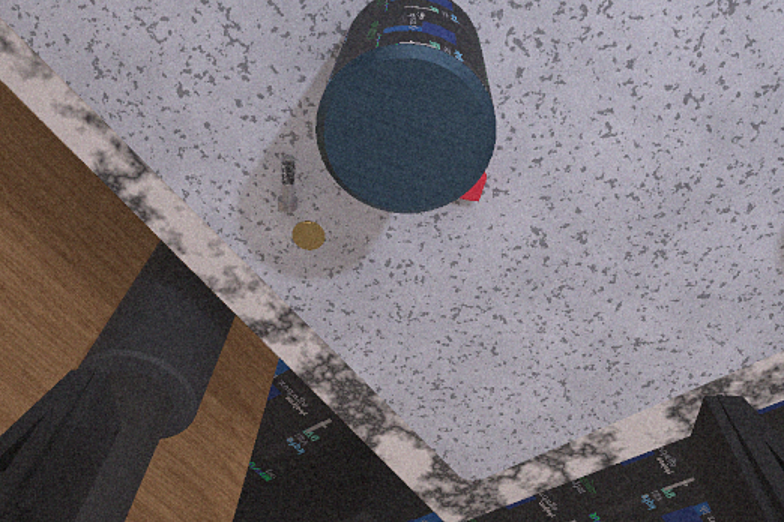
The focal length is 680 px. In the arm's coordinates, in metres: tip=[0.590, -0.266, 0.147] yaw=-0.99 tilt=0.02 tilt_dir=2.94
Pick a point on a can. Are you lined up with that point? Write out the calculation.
Can: at (407, 105)
Going straight down, the gripper lands at: (417, 101)
Offset right in the image ≈ -0.005 m
Offset up in the image ≈ -0.002 m
Image right, in the arm's axes = (cos(yaw), sin(yaw)) = (cos(-0.99), sin(-0.99)) = (0.549, -0.836)
Image up, in the arm's axes = (-sin(yaw), cos(yaw)) = (0.836, 0.549)
Move = offset right × image right + offset up × image up = -0.005 × (0.549, -0.836) + (-0.002) × (0.836, 0.549) = (-0.004, 0.003) m
New position = tip + move = (0.590, -0.266) + (-0.004, 0.003) = (0.586, -0.263) m
Distance to move = √((-0.004)² + 0.003²) = 0.005 m
Lined up (within 0.02 m)? 0.005 < 0.02, so yes
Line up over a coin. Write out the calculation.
Coin: at (308, 234)
Going straight down, the gripper lands at: (417, 101)
Offset right in the image ≈ -0.066 m
Offset up in the image ≈ -0.130 m
Image right, in the arm's axes = (cos(yaw), sin(yaw)) = (cos(-0.99), sin(-0.99)) = (0.549, -0.836)
Image up, in the arm's axes = (-sin(yaw), cos(yaw)) = (0.836, 0.549)
Move = offset right × image right + offset up × image up = -0.066 × (0.549, -0.836) + (-0.130) × (0.836, 0.549) = (-0.145, -0.016) m
New position = tip + move = (0.590, -0.266) + (-0.145, -0.016) = (0.445, -0.282) m
Distance to move = √((-0.145)² + (-0.016)²) = 0.146 m
Lined up already (within 0.02 m)? 0.146 ≥ 0.02, so no
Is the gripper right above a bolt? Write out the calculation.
Bolt: at (287, 185)
Going straight down, the gripper lands at: (417, 101)
Offset right in the image ≈ -0.076 m
Offset up in the image ≈ -0.092 m
Image right, in the arm's axes = (cos(yaw), sin(yaw)) = (cos(-0.99), sin(-0.99)) = (0.549, -0.836)
Image up, in the arm's axes = (-sin(yaw), cos(yaw)) = (0.836, 0.549)
Move = offset right × image right + offset up × image up = -0.076 × (0.549, -0.836) + (-0.092) × (0.836, 0.549) = (-0.119, 0.013) m
New position = tip + move = (0.590, -0.266) + (-0.119, 0.013) = (0.471, -0.253) m
Distance to move = √((-0.119)² + 0.013²) = 0.120 m
Lined up (within 0.02 m)? 0.120 ≥ 0.02, so no
